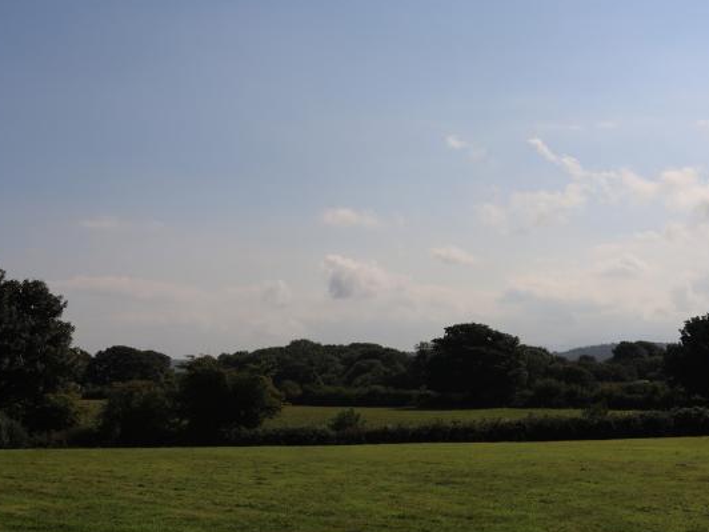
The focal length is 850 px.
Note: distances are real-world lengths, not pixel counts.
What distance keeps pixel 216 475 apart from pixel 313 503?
762 centimetres

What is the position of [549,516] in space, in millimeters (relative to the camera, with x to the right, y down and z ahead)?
(4919, 6307, 21485)

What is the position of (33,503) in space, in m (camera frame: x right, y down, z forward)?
(-8.05, 5.96, 21.57)

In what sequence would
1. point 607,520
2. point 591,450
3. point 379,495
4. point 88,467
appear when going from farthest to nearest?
point 591,450 → point 88,467 → point 379,495 → point 607,520

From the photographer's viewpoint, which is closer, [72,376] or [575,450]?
[575,450]

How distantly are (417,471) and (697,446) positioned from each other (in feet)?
77.0

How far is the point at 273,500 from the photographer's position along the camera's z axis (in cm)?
2357

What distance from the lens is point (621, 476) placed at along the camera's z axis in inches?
1175

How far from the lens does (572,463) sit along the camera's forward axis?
34559 millimetres

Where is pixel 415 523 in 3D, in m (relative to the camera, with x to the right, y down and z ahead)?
(1.45, 6.15, 20.44)

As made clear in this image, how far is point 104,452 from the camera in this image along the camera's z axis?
42.5 meters

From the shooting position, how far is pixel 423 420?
65103 millimetres

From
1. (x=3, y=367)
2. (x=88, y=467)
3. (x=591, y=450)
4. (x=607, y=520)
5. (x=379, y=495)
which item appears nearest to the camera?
(x=607, y=520)

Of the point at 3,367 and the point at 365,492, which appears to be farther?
the point at 3,367

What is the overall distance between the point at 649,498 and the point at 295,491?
1037 centimetres

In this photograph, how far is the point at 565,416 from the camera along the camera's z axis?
62930 mm

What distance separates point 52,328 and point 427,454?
34.5 metres

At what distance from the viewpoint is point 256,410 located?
203 ft

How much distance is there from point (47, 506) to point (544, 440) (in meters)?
45.2

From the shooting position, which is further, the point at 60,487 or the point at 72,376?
the point at 72,376

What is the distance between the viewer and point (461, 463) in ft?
116

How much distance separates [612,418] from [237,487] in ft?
143

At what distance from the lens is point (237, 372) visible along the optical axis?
63145 mm
